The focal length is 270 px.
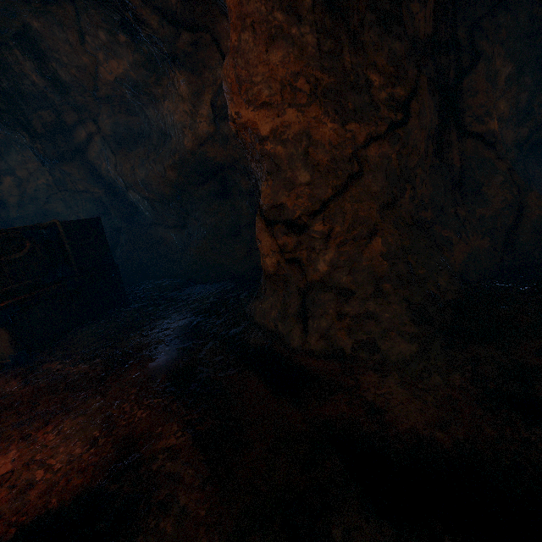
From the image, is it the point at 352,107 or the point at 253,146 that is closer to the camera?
the point at 352,107

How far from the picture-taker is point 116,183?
7.22m

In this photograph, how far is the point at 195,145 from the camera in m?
5.07

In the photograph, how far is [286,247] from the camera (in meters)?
2.64

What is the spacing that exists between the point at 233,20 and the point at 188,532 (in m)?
3.76

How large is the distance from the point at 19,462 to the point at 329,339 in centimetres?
246

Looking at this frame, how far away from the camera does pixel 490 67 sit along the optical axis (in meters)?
3.76

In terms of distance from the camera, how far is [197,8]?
368 cm

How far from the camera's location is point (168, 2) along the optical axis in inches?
145

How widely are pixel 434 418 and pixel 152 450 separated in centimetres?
180

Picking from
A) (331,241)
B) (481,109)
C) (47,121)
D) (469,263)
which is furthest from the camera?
(47,121)

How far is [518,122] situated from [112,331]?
7.88 m

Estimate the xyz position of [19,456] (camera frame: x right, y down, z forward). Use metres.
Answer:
(-1.82, 1.34, 1.96)

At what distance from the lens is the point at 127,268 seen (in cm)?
698

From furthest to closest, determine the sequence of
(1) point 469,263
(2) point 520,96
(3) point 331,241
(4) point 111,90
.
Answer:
(4) point 111,90
(2) point 520,96
(1) point 469,263
(3) point 331,241

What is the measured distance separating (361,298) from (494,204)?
2.95 meters

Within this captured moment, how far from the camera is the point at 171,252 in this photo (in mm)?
6746

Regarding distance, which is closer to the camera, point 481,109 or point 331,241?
point 331,241

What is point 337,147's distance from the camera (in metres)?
2.50

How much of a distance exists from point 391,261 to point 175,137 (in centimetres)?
498

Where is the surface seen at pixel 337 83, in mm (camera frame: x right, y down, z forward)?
(598, -1689, 2439)

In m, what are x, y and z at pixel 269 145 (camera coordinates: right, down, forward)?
(-0.01, -1.22, 2.64)

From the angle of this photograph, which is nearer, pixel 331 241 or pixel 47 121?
pixel 331 241
